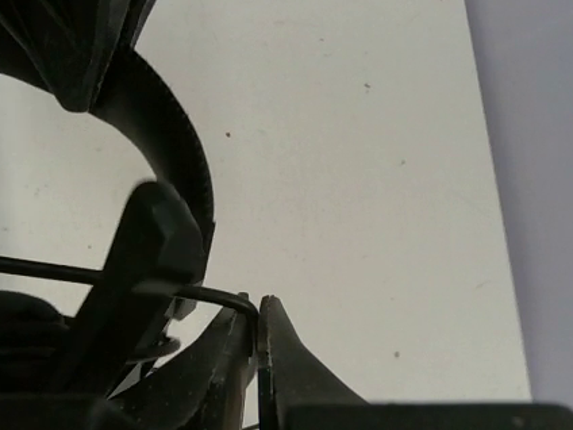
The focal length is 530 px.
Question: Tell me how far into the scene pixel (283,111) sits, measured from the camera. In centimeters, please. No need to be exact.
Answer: 51

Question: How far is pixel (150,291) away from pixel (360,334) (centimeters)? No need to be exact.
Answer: 42

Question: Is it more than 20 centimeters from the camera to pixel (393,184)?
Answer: Yep

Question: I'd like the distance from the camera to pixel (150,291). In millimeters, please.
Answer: 104

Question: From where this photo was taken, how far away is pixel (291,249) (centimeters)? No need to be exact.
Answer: 48

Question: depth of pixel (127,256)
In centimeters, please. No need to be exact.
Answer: 10

